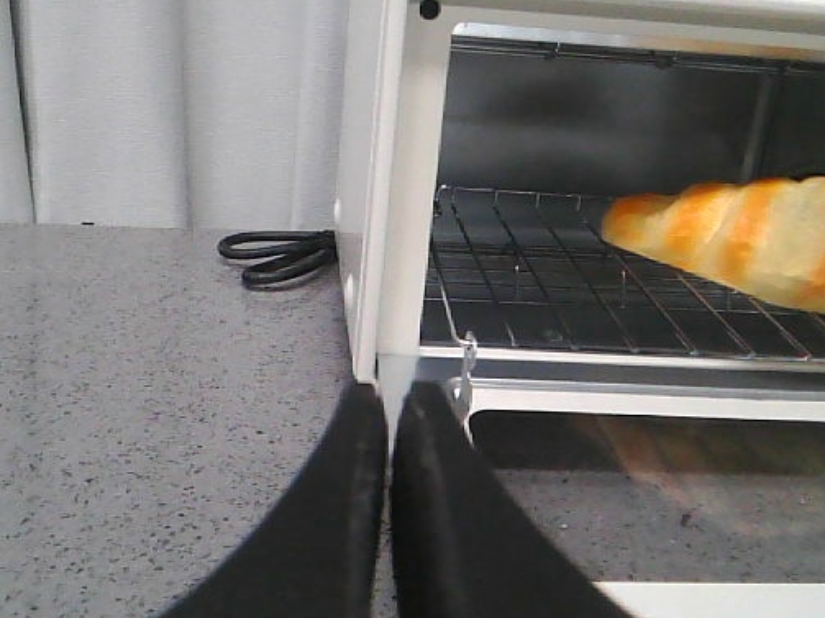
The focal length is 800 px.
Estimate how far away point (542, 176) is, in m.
0.59
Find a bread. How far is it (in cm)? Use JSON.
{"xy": [804, 245], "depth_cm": 33.8}
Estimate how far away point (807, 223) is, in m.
0.34
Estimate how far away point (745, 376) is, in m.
0.38
